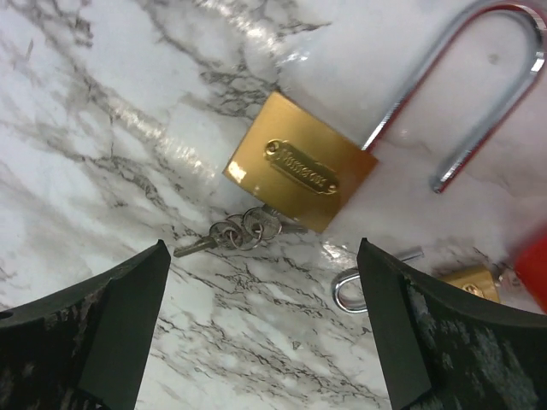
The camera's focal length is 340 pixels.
The z-distance from the camera to the spot at <449, 325> is 3 inches.
In terms of distance to the camera, between the spot at <353, 292> and the spot at <432, 68> the larger belongs to the spot at <353, 292>.
The distance between the lens and the spot at <515, 132> is 6 inches.
The spot at <138, 115> is at a depth of 7 inches.
Along the optical axis, the spot at <361, 321> is offset behind the spot at <415, 296> by 4 inches.
